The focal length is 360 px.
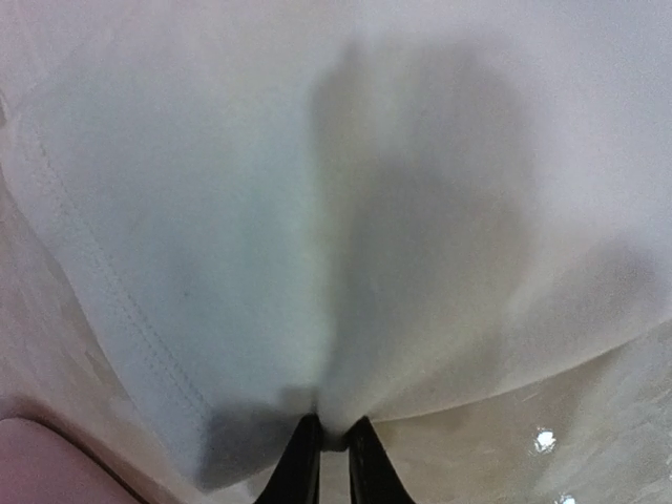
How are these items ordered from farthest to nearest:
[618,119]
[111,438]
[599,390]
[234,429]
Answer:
1. [111,438]
2. [234,429]
3. [599,390]
4. [618,119]

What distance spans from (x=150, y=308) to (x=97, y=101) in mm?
58

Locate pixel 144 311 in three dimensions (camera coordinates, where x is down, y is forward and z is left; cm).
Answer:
(1.8, 9.0, 5.3)

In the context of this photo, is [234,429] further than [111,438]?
No

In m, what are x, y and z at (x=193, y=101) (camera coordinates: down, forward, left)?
(-0.032, 0.070, 0.030)

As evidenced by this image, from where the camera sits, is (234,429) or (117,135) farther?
(234,429)

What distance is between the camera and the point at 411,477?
0.322 feet

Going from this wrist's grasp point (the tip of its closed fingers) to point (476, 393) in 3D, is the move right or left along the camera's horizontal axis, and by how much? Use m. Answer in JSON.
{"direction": "right", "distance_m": 0.037}

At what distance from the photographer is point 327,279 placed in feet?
0.255

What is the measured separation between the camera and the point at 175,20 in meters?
0.064

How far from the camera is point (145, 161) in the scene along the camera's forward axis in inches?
2.98

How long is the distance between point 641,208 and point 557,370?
1.79 inches

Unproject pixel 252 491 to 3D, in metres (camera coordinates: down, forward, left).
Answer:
(0.095, 0.114, 0.031)

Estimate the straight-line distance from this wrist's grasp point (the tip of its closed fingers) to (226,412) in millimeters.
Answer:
33

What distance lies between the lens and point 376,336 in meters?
0.080

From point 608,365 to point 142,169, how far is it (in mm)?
133

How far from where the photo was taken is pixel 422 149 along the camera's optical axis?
67mm

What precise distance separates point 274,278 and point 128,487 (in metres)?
0.162

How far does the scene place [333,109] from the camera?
0.067m

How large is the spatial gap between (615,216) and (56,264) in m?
0.159

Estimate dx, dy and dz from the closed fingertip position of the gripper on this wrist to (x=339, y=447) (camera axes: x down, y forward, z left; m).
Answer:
(0.008, 0.004, -0.002)

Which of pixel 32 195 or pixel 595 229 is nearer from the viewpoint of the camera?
pixel 595 229

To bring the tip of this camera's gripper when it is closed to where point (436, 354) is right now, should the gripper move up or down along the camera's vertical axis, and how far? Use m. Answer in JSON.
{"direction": "up", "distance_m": 0.027}

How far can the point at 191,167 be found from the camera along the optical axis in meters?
0.074

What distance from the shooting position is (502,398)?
8.2 cm

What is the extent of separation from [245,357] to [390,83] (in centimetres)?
7.4

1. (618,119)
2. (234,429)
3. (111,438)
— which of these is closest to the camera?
(618,119)
